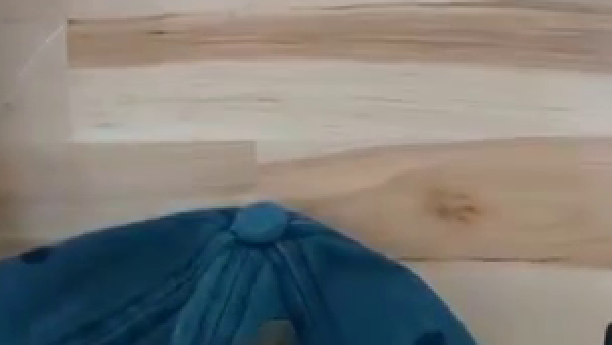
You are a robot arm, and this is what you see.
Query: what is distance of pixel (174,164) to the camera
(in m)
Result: 0.255 m.
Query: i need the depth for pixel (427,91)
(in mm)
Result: Maybe 227 mm.
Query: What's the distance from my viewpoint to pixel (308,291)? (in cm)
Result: That's 21.1 cm.
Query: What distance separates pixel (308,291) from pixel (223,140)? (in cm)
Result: Just about 7.0 cm.
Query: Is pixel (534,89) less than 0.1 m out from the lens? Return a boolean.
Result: False
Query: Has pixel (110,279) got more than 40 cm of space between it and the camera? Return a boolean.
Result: False
